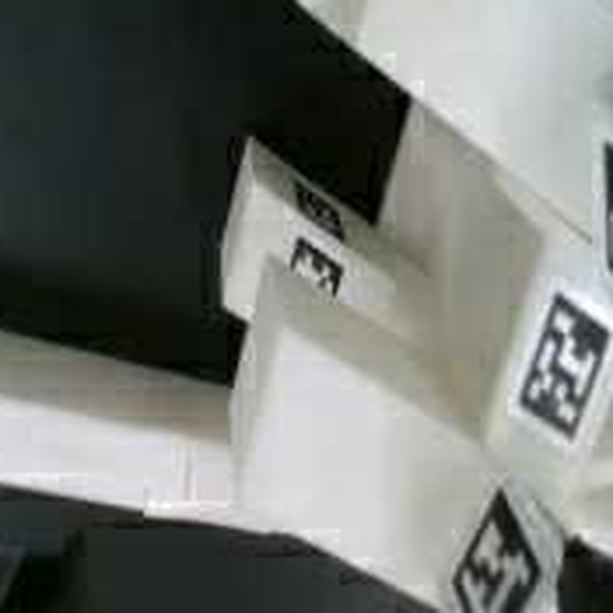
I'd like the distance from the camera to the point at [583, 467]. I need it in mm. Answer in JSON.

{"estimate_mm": 154}

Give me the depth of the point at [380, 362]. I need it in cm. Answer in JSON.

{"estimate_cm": 14.5}

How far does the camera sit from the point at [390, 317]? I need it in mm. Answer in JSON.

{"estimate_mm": 207}

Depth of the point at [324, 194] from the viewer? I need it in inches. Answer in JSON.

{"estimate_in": 8.8}

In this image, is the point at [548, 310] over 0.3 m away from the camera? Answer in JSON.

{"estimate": false}

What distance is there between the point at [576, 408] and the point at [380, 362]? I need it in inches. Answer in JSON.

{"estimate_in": 2.1}

